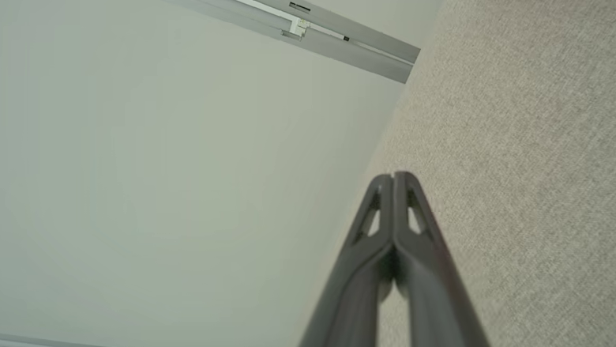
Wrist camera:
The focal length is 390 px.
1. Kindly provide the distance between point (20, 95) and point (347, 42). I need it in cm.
around 59.5 cm
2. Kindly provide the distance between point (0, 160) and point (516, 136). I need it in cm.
around 96.9 cm
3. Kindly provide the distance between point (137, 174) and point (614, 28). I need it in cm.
around 86.4 cm
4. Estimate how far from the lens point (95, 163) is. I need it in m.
around 0.856 m
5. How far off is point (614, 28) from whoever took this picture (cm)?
around 15.3 cm
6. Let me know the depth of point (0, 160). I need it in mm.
around 860 mm
